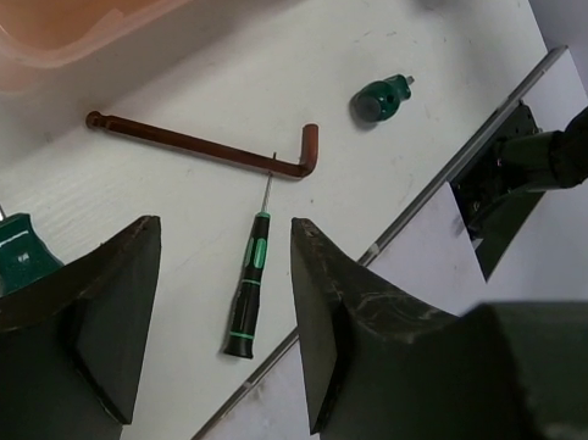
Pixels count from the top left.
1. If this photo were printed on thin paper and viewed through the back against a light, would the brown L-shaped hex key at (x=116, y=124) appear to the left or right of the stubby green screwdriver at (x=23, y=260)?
left
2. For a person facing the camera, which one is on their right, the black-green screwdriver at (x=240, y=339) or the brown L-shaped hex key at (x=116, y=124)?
the brown L-shaped hex key
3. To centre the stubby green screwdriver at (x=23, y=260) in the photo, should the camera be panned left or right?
left
